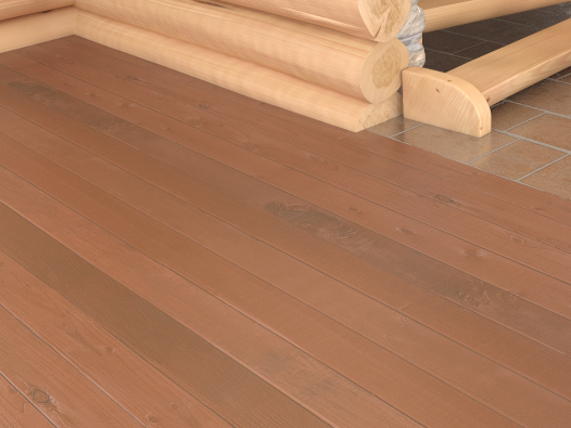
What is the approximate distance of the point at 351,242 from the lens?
396 cm

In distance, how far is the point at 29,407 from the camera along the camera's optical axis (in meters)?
3.16

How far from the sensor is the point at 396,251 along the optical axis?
12.6ft

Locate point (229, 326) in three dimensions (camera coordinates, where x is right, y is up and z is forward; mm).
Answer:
(-197, -401, 3473)

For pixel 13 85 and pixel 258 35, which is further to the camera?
pixel 13 85

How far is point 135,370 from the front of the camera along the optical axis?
3289mm

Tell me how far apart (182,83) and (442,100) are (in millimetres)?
1796

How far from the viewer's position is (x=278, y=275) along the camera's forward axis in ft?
12.3

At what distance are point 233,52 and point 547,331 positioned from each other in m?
3.10

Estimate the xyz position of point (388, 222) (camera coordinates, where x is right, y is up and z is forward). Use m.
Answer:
(0.44, -0.04, 4.09)

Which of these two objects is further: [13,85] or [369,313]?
[13,85]

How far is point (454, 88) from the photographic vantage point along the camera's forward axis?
483 cm

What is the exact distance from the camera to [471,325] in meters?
3.34

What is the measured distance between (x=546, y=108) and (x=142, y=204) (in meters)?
2.23

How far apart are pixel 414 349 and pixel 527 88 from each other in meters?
2.66

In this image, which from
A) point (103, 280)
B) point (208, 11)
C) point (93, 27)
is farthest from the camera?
point (93, 27)

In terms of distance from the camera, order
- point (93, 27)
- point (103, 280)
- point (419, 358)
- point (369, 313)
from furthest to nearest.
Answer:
1. point (93, 27)
2. point (103, 280)
3. point (369, 313)
4. point (419, 358)

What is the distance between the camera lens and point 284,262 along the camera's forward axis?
3850 mm

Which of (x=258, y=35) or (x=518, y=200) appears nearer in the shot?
(x=518, y=200)

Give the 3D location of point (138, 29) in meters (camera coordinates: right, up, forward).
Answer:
(-1.01, 1.27, 6.64)

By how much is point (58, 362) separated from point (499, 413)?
1498mm

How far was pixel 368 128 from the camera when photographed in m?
5.07

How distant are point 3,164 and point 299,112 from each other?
5.16 ft
